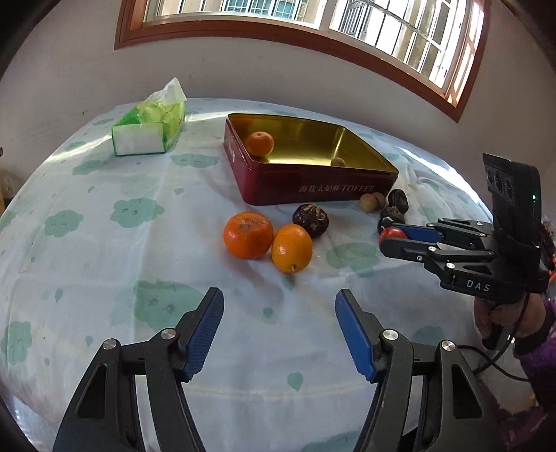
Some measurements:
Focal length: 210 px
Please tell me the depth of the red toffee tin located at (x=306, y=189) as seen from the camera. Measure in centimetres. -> About 24.0 cm.
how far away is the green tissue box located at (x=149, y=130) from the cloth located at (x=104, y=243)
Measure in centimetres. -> About 18.3 cm.
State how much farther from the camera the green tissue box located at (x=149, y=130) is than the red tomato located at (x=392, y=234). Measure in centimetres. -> About 6.3 cm.
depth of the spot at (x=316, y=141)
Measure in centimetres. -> About 39.5 cm.
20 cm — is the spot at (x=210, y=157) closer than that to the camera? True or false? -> False.
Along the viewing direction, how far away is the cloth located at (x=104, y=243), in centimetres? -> About 15.3 cm.
